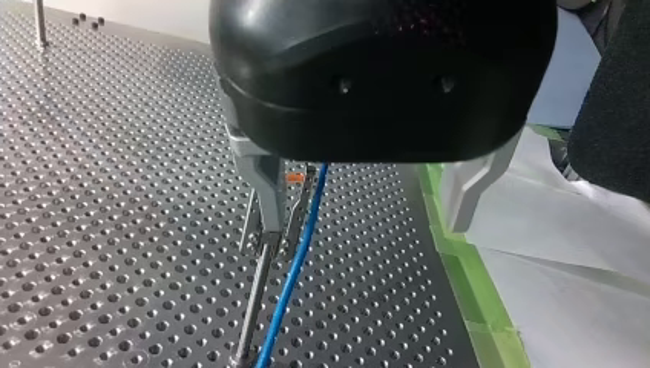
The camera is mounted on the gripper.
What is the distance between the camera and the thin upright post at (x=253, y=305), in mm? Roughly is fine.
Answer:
301 mm
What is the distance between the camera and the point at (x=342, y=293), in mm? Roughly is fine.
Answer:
420 mm
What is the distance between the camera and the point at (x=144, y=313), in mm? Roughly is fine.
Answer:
348 mm
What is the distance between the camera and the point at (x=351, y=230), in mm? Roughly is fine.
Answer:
493 mm
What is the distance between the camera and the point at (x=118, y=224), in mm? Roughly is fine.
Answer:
417 mm
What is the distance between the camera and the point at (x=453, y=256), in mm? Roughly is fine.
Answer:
501 mm
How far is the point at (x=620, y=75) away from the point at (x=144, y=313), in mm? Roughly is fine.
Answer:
755 mm
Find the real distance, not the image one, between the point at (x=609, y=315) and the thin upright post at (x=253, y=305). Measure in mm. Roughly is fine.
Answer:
400 mm
